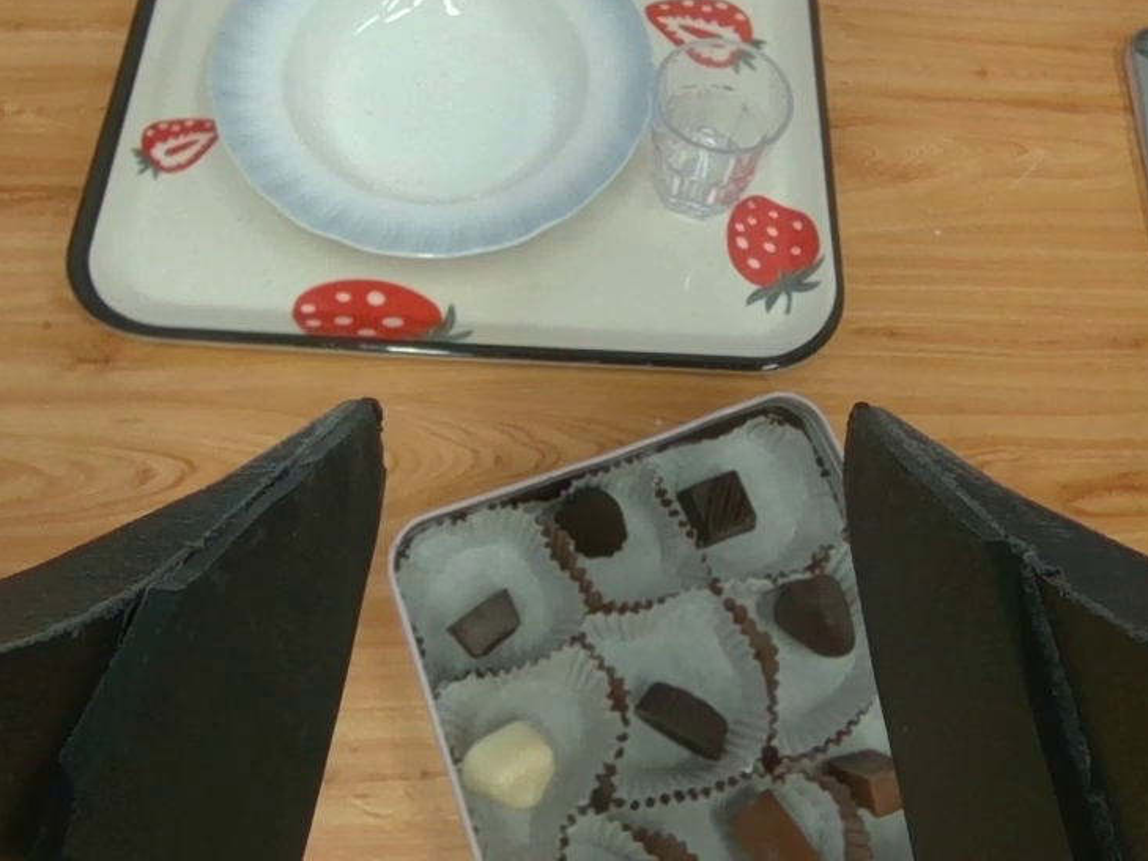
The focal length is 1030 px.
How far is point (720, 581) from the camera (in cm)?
40.9
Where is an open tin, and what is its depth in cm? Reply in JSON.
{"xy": [413, 606], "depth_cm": 39.5}
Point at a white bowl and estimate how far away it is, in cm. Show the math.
Position in the image: (429, 82)
Edges: (210, 79), (651, 79)
Size in pixels = 651 - 210 = 441 px
True size ~ 20.8 cm
Distance from the camera = focal length * true size / size in pixels = 1030 * 20.8 / 441 = 48.6 cm
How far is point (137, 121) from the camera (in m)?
0.498
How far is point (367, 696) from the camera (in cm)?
40.5
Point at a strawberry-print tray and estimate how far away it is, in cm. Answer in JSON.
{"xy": [164, 260], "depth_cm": 47.0}
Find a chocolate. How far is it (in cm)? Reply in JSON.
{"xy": [717, 506], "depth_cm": 42.1}
